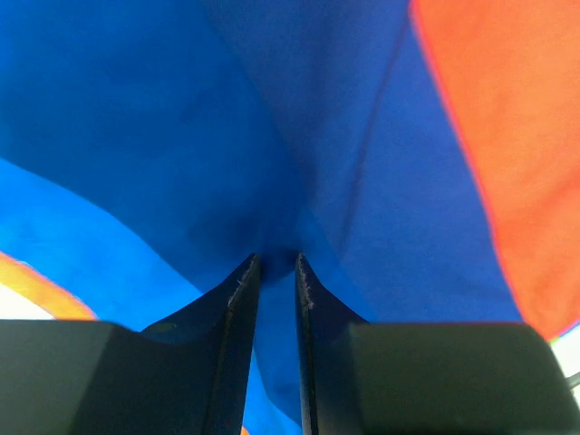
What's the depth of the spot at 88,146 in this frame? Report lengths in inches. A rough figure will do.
roughly 5 in
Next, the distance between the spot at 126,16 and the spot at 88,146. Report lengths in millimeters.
roughly 42 mm
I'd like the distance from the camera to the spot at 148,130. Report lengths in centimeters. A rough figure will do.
roughly 12 cm
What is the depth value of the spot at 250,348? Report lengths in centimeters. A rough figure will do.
roughly 13 cm
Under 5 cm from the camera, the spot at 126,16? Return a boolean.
false
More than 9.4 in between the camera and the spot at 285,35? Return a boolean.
false
